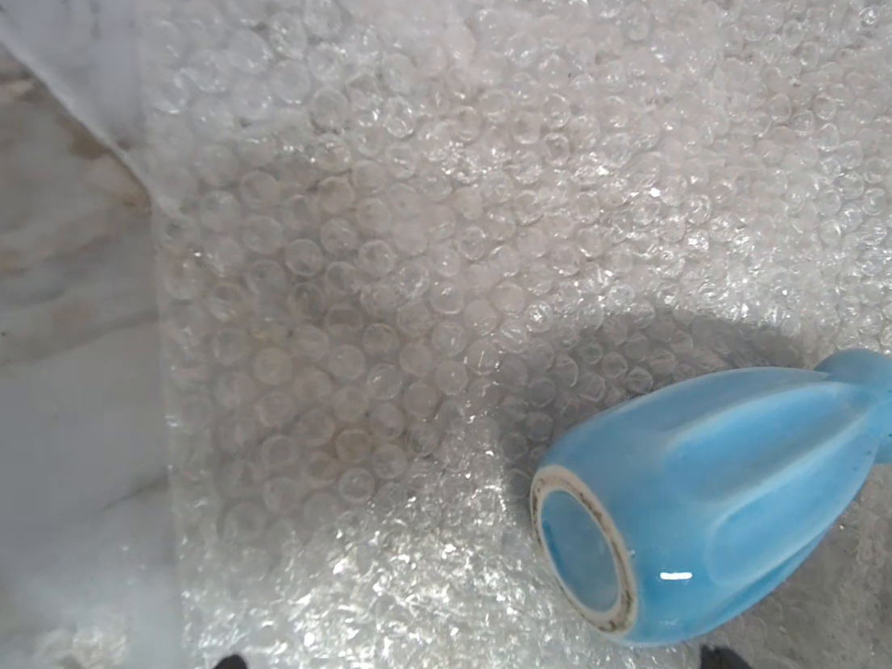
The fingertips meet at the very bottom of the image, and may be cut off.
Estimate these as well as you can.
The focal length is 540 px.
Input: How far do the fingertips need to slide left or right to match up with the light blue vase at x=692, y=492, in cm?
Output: 4.9 centimetres to the right, roughly.
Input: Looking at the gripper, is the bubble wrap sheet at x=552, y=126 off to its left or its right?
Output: Should be right.
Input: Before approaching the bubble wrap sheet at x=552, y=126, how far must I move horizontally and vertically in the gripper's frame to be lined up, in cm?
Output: It's 2.0 centimetres to the right and 7.3 centimetres up in the gripper's frame.
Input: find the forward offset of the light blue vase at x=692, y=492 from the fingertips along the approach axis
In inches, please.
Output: About 1.5 inches, forward only.
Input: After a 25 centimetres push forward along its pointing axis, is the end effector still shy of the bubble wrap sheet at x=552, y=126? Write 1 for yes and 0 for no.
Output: 0
